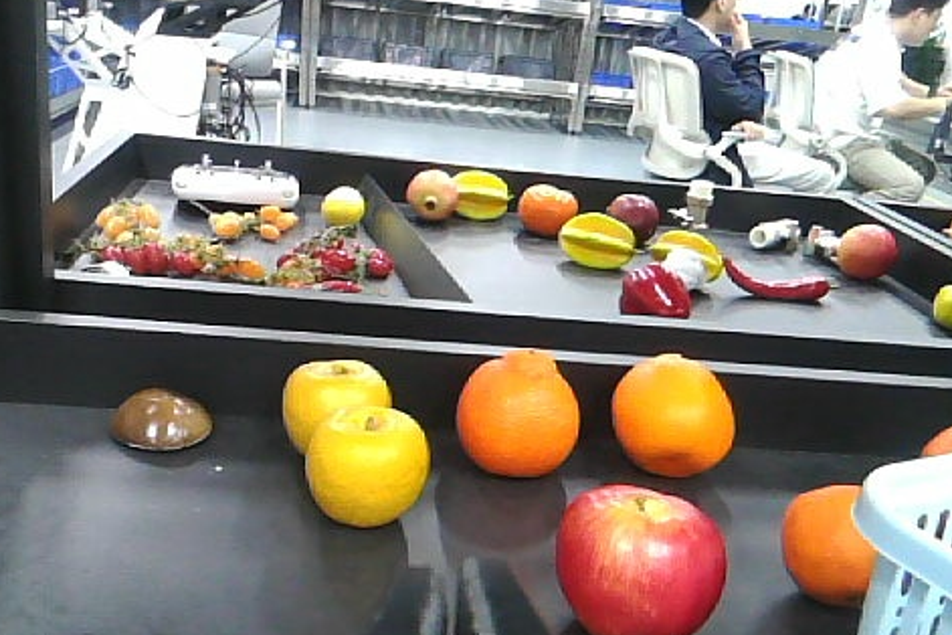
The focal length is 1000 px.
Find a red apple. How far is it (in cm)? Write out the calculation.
Location: (639, 553)
Edge pixels: (556, 553), (722, 586)
Apparent size = sqrt((722 - 556)^2 + (586 - 553)^2) = 169 px
Physical size ≈ 9.5 cm
Depth = focal length * physical size / apparent size = 1000 * 9.5 / 169 = 56.2 cm
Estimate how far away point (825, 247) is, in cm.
150.4
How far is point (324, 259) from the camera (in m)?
1.18
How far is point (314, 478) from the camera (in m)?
0.67
